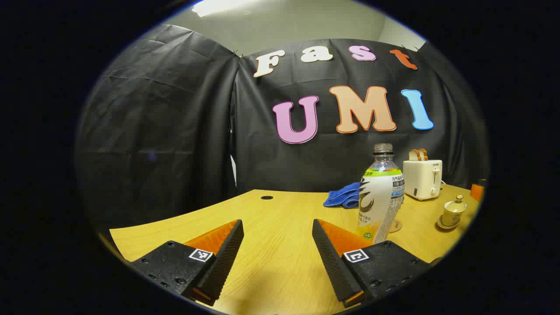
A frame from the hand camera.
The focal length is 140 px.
Who's closer to the camera, the point at (386,84) or the point at (341,202)? Tell me briefly.
The point at (341,202) is closest.
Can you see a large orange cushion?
No.
For the point at (264,74) and the point at (280,220), how much farther from the camera is the first? Measure in cm. No need to be exact. Tell me briefly.
by 49 centimetres
which of the tabletop seen at (280,210) and the point at (288,236) does the camera see from farther away
Tell me briefly. Answer "not visible" if you can't see it.
It's the tabletop seen at (280,210).
